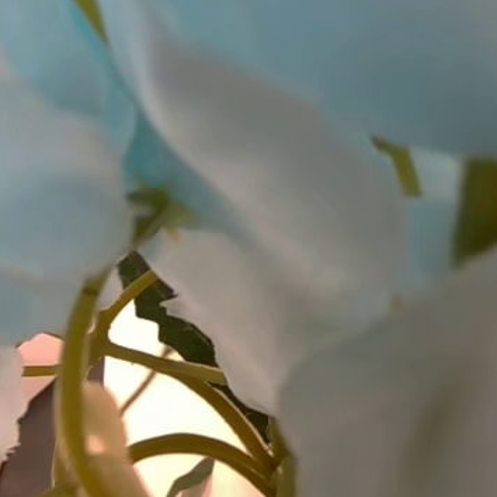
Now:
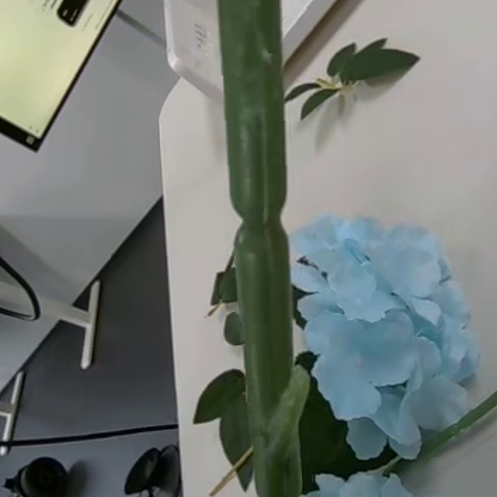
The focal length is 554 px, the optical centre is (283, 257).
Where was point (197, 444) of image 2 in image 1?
out of view
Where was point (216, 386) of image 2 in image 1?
out of view
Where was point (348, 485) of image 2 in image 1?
out of view
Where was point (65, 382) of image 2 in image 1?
out of view
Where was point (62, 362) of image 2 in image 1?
out of view
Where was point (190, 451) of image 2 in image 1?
out of view
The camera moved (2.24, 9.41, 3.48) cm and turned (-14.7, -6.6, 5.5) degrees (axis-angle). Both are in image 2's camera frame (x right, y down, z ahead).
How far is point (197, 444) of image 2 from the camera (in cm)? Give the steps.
Same point in image 1: out of view, so can't triangulate
Depth by eye ≈ 51.4 cm
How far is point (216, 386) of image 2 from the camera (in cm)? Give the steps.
Same point in image 1: out of view, so can't triangulate
Depth by eye ≈ 49.0 cm
